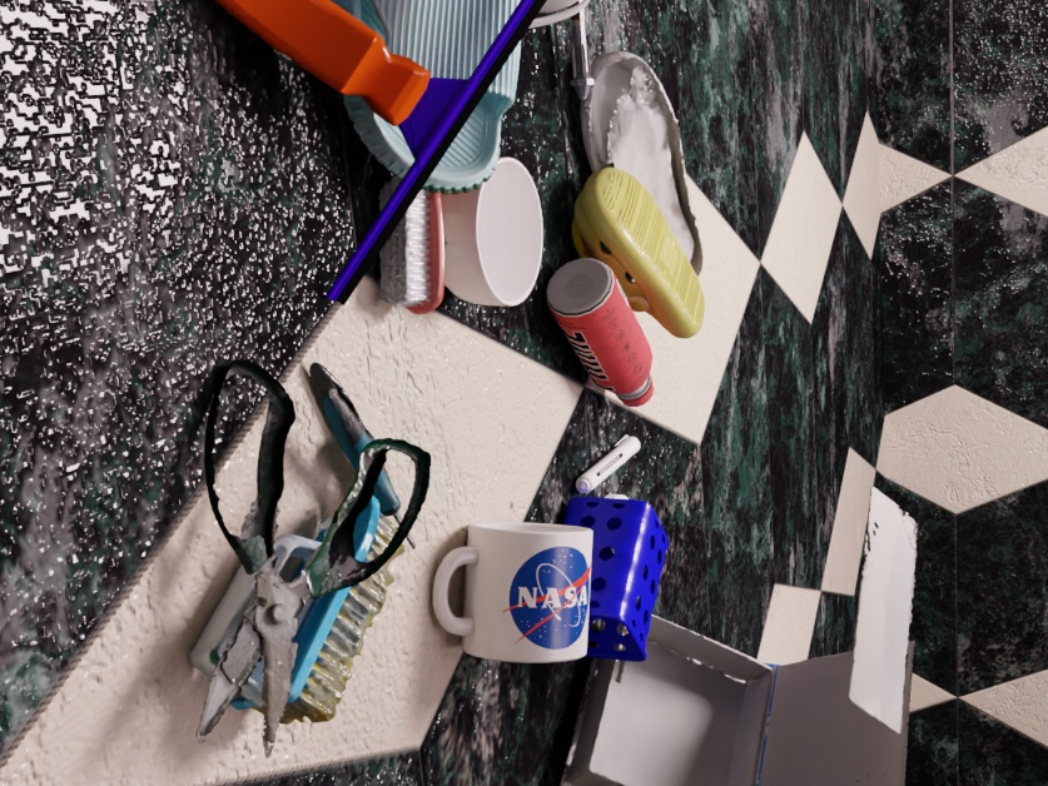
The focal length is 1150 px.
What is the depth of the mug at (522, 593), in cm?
83.3
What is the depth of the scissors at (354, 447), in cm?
69.9
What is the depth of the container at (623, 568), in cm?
99.4
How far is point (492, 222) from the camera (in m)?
0.78
